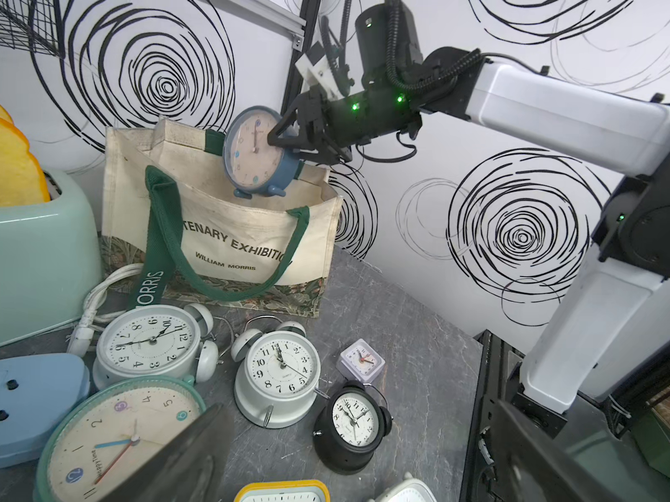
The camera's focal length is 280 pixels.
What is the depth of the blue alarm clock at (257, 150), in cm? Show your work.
Real span ≈ 13.7 cm
Opposite edges: (243, 111), (274, 195)
Span in the image = √((274 - 243)² + (195 - 111)²) = 90 px
Distance = focal length × real span / span in the image = 280 × 13.7 / 90 = 42.6 cm
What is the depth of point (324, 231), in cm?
44.5
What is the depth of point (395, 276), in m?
0.793
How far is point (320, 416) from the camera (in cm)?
37.3
